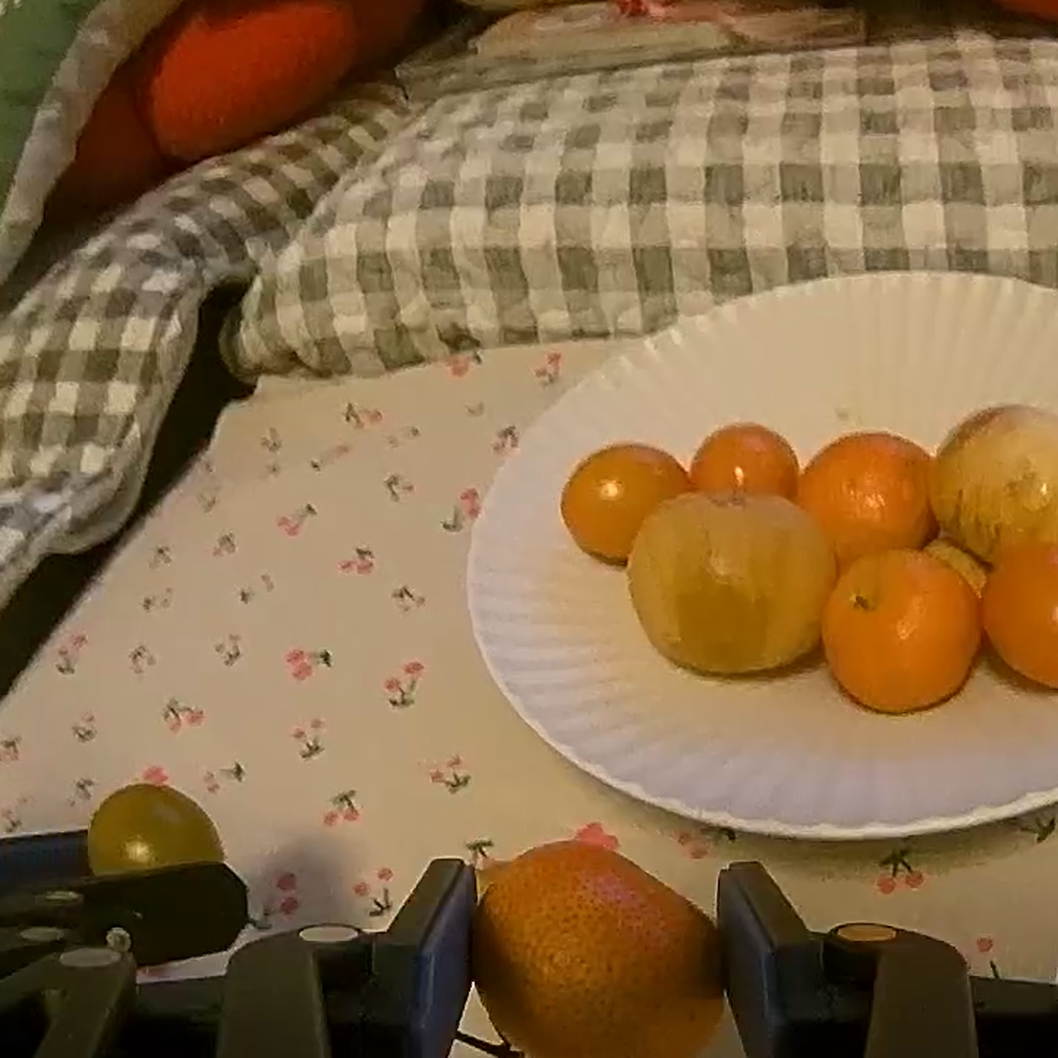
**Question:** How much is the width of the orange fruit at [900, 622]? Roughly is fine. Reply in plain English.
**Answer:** To fit around the orange fruit at [900, 622], the fingers should spread 4 cm.

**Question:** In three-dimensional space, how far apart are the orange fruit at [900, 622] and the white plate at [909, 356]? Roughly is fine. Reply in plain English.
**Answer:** The distance of the orange fruit at [900, 622] from the white plate at [909, 356] is about 13 cm.

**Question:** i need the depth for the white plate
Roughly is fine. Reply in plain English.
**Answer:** Relative to the camera, the white plate sits at a depth of 32 cm.

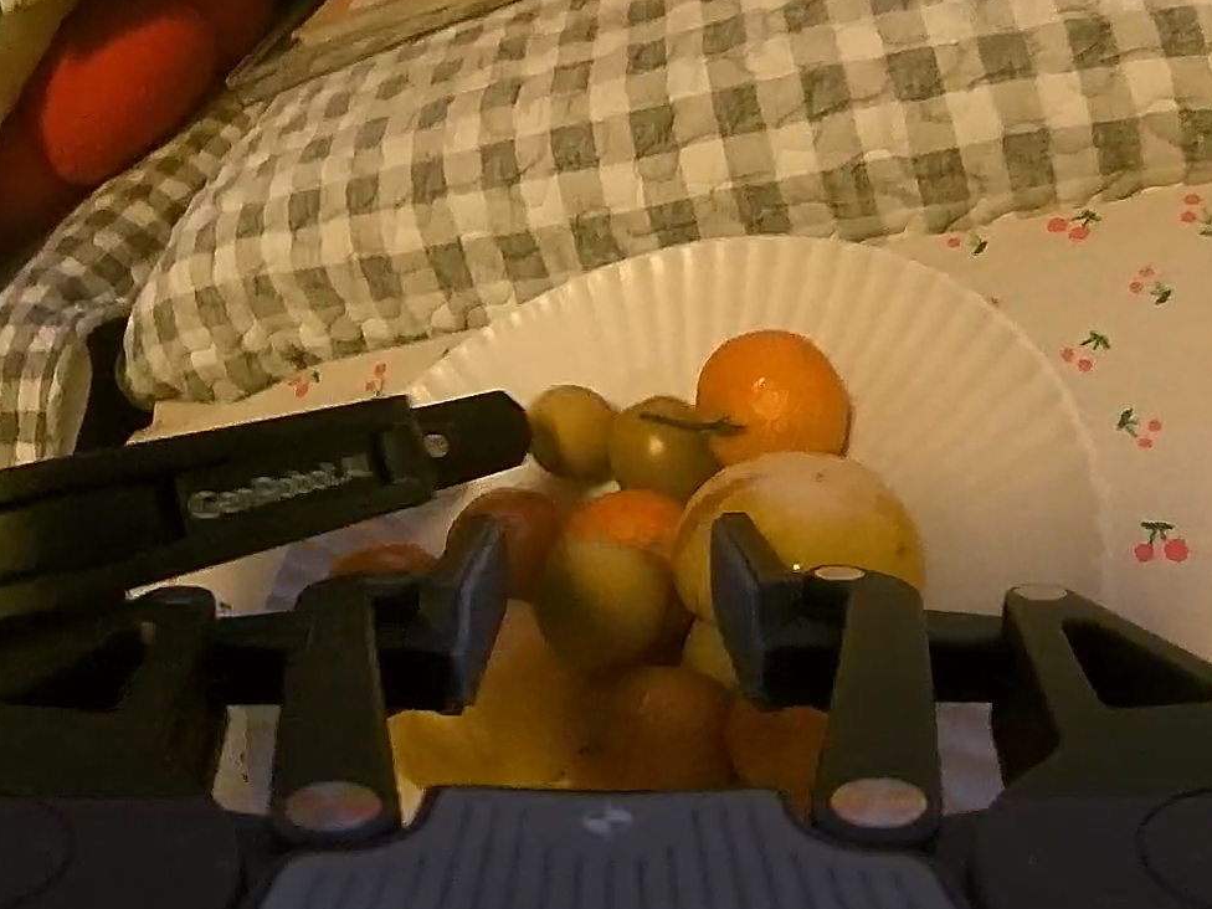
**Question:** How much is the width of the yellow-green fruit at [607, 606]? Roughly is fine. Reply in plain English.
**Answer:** To fit around the yellow-green fruit at [607, 606], the fingers should spread 3 cm.

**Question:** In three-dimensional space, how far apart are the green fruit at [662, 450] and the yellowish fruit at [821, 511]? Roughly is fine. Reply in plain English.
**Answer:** The distance of the green fruit at [662, 450] from the yellowish fruit at [821, 511] is about 6 cm.

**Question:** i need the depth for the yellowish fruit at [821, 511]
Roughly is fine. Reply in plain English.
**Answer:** Relative to the camera, the yellowish fruit at [821, 511] sits at a depth of 17 cm.

